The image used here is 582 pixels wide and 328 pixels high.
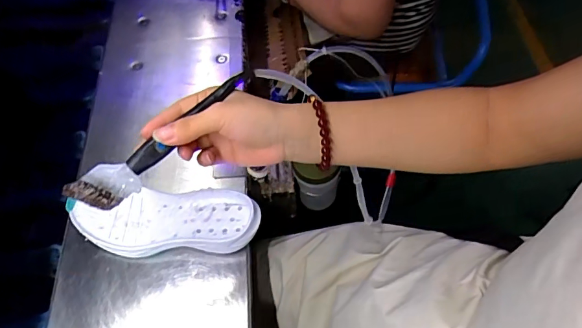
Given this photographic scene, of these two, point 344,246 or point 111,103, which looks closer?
point 344,246

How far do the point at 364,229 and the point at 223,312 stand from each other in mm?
206

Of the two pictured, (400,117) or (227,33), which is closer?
(400,117)

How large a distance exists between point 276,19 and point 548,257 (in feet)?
2.501

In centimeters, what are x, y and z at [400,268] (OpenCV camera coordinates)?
(11.6, 11.1, 45.8)

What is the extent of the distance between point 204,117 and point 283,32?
1.930 ft

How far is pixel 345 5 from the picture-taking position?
2.134ft

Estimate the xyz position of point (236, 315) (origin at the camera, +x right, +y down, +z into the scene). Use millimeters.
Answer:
(-66, 182, 517)

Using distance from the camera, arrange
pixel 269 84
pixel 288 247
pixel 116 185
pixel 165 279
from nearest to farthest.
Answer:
pixel 116 185 < pixel 165 279 < pixel 288 247 < pixel 269 84

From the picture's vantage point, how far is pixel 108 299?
51.4cm

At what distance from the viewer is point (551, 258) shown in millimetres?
229

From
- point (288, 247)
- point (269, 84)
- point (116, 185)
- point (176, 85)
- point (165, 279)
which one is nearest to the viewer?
point (116, 185)

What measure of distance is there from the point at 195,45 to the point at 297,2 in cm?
19.8

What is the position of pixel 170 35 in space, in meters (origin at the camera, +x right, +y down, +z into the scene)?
(-0.199, -0.212, 0.711)

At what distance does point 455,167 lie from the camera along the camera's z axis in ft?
1.257

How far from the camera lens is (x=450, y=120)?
1.166 feet

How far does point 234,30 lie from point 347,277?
445 mm

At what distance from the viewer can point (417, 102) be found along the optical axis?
0.365 m

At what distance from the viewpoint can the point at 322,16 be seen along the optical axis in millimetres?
700

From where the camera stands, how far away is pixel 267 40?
87.1 cm

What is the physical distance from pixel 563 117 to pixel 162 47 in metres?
0.586

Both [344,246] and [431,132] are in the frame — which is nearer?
[431,132]

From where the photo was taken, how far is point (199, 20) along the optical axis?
730 millimetres
